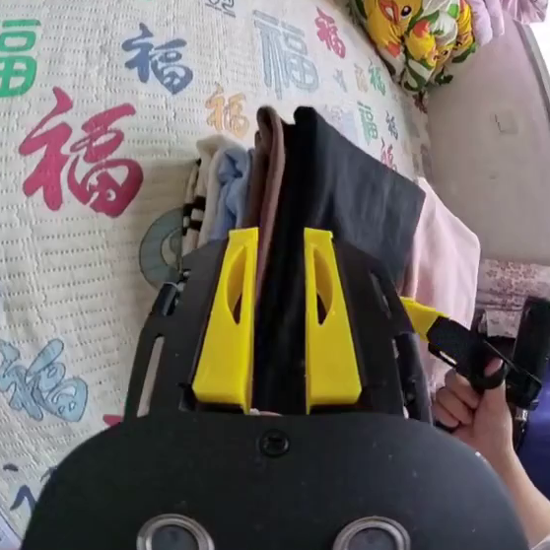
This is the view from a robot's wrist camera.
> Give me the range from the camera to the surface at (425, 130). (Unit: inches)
Close to 39.6 in.
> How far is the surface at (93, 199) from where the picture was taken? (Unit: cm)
It's 20.5 cm away.
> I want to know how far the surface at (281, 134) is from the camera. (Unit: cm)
The camera is 19.8 cm from the surface at (281, 134).
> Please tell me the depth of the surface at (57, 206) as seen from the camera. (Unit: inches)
Depth: 7.2 in.
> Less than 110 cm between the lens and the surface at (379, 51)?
Yes
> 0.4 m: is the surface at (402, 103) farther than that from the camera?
Yes
